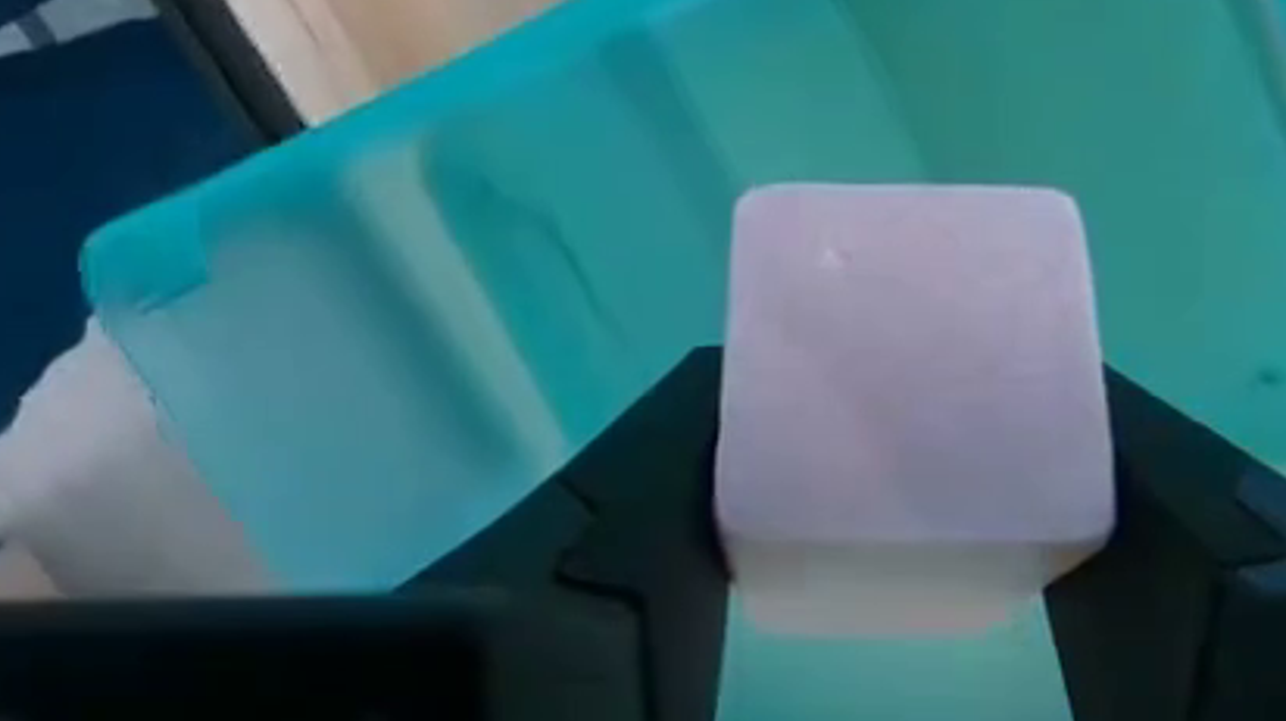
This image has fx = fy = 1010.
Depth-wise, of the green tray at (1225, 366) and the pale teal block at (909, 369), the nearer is the pale teal block.
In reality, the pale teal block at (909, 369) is 3.0 centimetres wide.
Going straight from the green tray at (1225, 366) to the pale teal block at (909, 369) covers 10.5 centimetres.
